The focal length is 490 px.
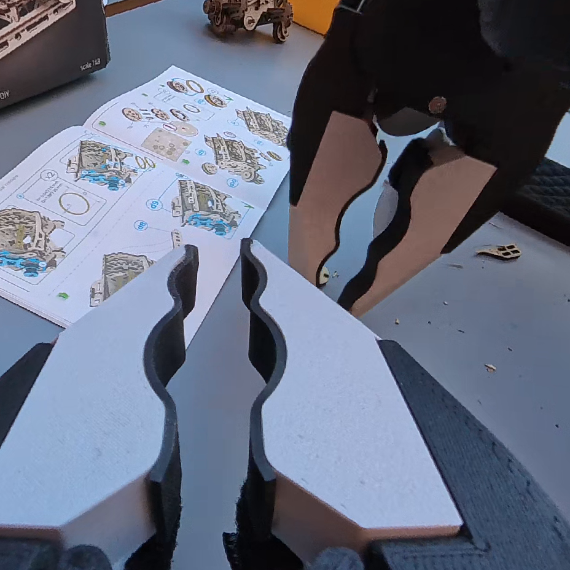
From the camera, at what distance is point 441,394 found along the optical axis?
3.46 inches

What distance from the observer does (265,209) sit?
33.3 centimetres

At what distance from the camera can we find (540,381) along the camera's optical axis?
1.030ft

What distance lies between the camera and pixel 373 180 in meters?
0.204

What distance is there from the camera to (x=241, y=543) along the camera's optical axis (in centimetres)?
18.3

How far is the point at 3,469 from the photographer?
2.61 inches

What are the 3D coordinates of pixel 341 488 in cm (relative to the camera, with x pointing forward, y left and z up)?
(7.0, -0.7, -2.8)

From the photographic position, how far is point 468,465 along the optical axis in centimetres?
7.5

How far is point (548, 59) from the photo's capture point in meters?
0.104

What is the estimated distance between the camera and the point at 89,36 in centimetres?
35.4
